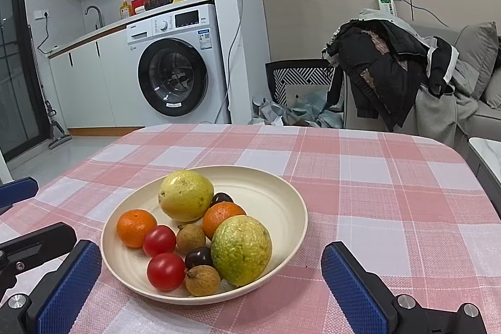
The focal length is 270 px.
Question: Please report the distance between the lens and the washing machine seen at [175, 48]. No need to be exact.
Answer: 141cm

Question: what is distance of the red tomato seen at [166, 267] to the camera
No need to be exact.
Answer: 19cm

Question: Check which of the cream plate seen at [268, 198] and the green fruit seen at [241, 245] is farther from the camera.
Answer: the cream plate

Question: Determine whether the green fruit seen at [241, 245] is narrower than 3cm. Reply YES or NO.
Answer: NO

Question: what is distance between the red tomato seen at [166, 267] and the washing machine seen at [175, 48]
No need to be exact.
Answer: 145cm

